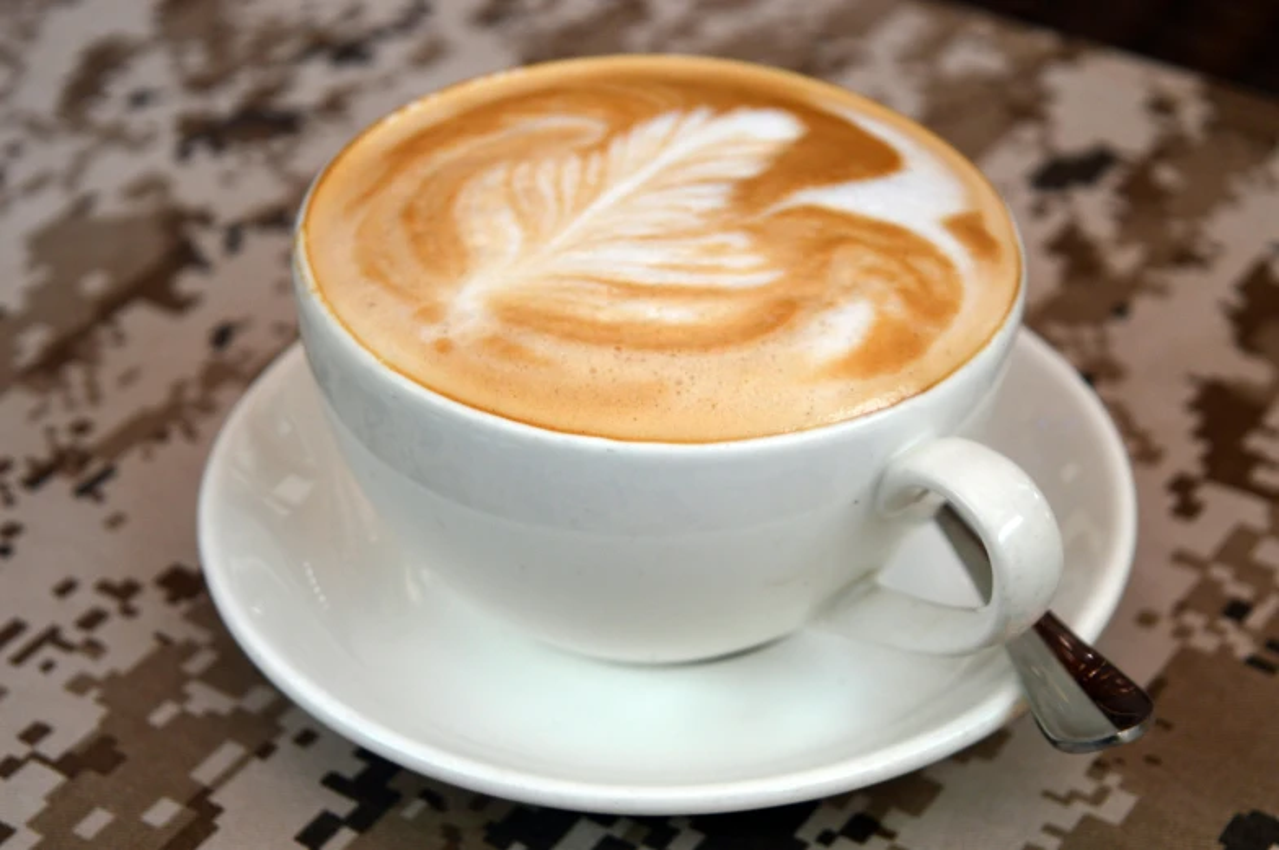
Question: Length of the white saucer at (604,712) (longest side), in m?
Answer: About 0.143 meters

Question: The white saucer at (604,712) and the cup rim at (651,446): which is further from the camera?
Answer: The white saucer

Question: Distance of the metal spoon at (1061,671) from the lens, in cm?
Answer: About 31.0 centimeters

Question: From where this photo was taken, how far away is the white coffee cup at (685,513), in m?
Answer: About 0.291 meters

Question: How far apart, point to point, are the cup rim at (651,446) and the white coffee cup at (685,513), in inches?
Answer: About 0.5 inches

